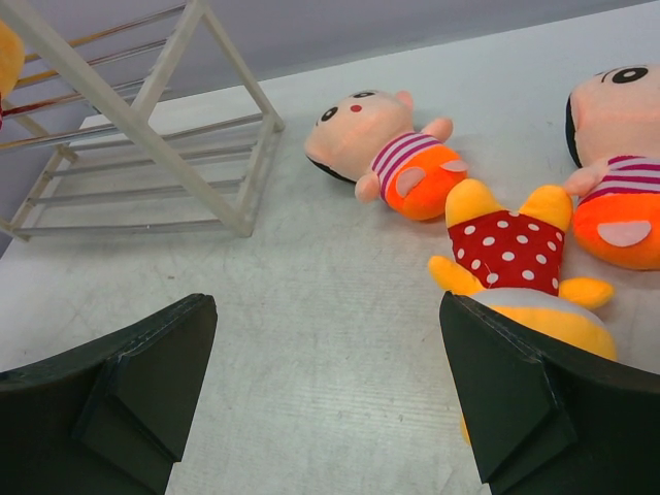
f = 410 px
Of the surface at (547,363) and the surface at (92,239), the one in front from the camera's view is the surface at (547,363).
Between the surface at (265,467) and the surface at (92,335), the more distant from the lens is the surface at (92,335).
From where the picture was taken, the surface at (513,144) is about 42.3 centimetres away.
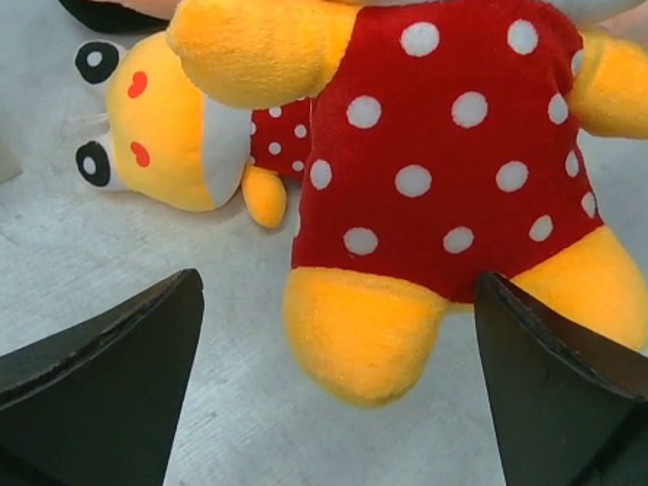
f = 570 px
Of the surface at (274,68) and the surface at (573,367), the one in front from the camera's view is the surface at (573,367).
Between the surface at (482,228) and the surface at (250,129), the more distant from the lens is the surface at (250,129).
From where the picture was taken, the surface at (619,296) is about 13.7 centimetres away.
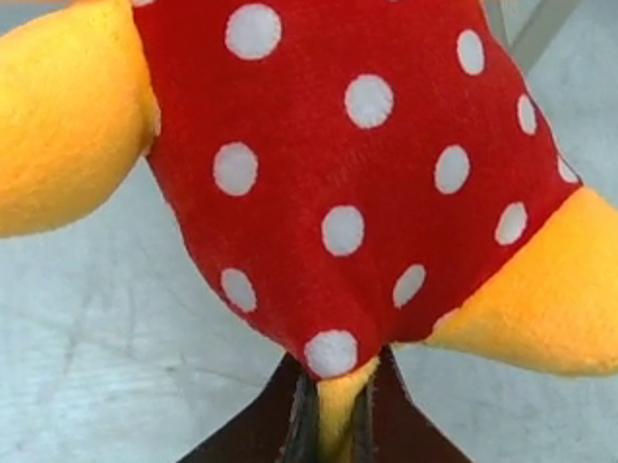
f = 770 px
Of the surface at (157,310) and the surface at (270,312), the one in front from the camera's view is the surface at (270,312).
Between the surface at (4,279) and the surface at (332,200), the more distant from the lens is the surface at (4,279).
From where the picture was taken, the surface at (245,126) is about 11.4 centimetres away.
